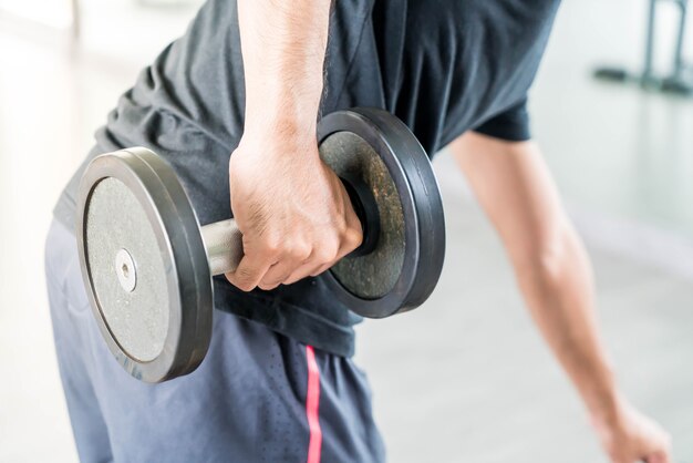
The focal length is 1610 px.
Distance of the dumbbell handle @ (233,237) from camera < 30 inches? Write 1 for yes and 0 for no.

0

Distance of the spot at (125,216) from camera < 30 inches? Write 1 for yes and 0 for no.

0

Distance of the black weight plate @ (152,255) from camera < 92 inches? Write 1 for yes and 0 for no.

1

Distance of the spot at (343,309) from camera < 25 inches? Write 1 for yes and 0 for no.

0

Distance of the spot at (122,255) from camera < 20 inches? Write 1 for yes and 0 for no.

0

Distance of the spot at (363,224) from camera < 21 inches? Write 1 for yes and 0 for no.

0

